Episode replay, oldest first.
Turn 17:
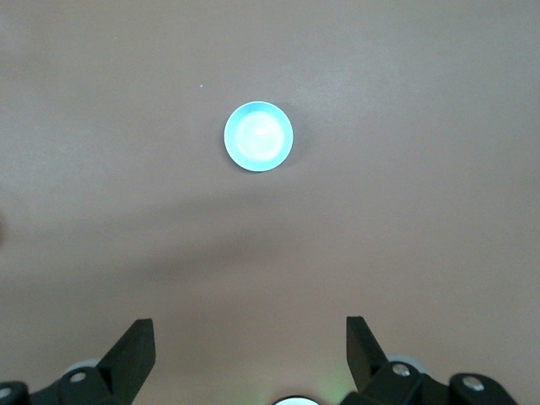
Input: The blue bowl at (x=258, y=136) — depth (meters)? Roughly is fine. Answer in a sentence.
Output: The depth is 0.60 m.
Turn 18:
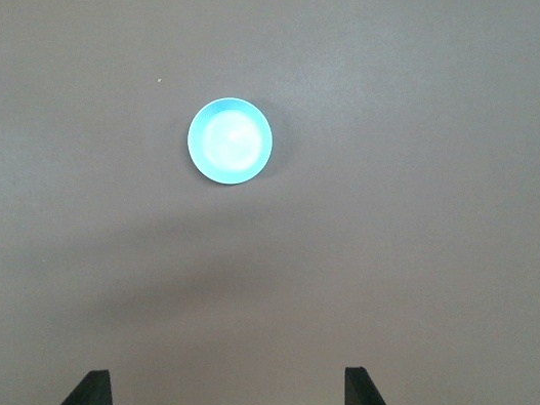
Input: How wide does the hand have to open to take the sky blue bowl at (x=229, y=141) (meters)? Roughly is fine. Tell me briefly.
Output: 0.12 m, roughly.
